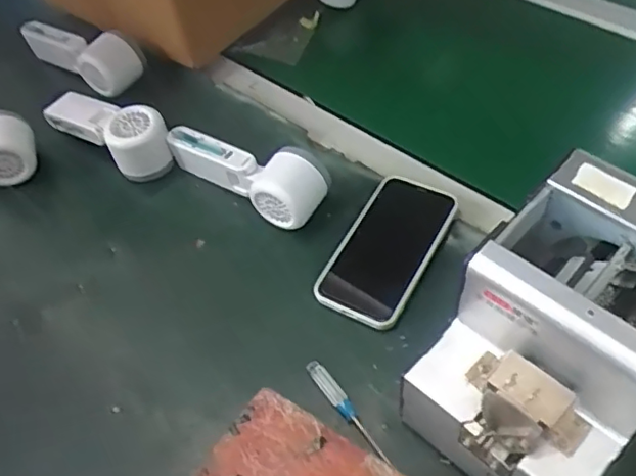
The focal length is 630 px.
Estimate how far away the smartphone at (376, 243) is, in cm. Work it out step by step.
Edge pixels: (425, 184), (350, 317)
True size parallel to the image plane ~ 13.1 cm
Size in pixels = sqrt((425 - 350)**2 + (317 - 184)**2) = 153 px
Distance = focal length * true size / size in pixels = 630 * 13.1 / 153 = 53.9 cm
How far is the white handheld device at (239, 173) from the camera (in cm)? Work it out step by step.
Edge pixels: (172, 127), (313, 213)
True size parallel to the image plane ~ 15.4 cm
Size in pixels = sqrt((313 - 172)**2 + (213 - 127)**2) = 165 px
Distance = focal length * true size / size in pixels = 630 * 15.4 / 165 = 58.8 cm
